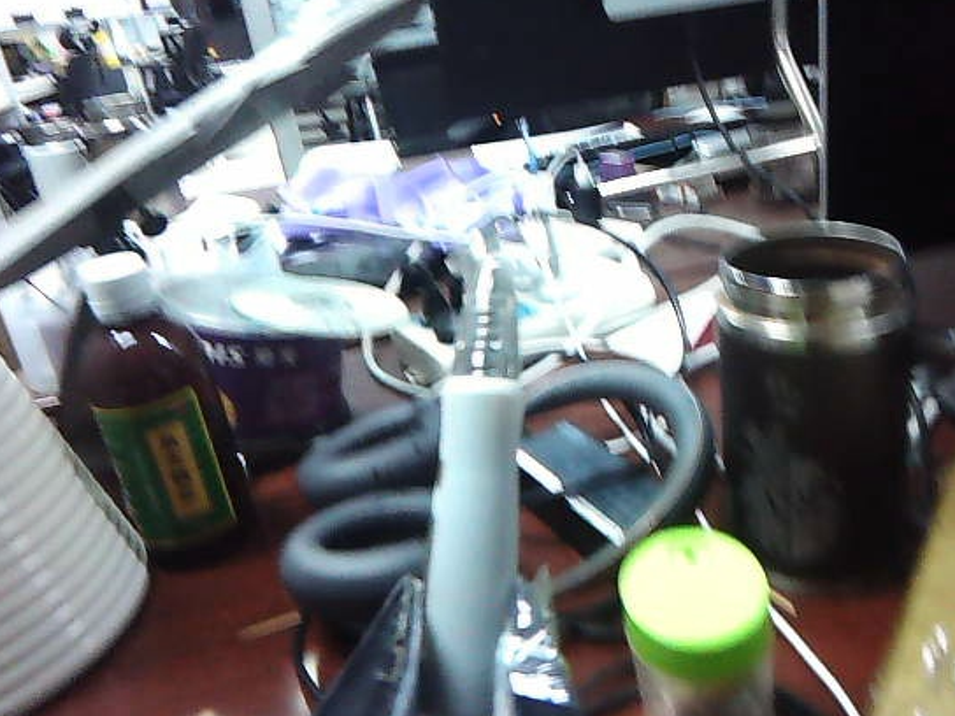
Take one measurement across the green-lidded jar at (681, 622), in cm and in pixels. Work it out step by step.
Physical size ≈ 4.9 cm
Edge pixels: (624, 622), (771, 622)
Apparent size = 771 - 624 = 147 px
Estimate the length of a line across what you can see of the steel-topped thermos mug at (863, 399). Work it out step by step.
Physical size ≈ 16.0 cm
Edge pixels: (854, 225), (873, 575)
Apparent size = sqrt((873 - 854)^2 + (575 - 225)^2) = 351 px
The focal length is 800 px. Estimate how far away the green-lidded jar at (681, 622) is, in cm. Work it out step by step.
Depth = focal length * physical size / apparent size = 800 * 4.9 / 147 = 26.7 cm
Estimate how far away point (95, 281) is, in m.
0.399
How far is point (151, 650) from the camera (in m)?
0.397
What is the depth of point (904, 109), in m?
0.364
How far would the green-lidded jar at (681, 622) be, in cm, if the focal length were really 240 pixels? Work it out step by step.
Depth = focal length * physical size / apparent size = 240 * 4.9 / 147 = 8.0 cm
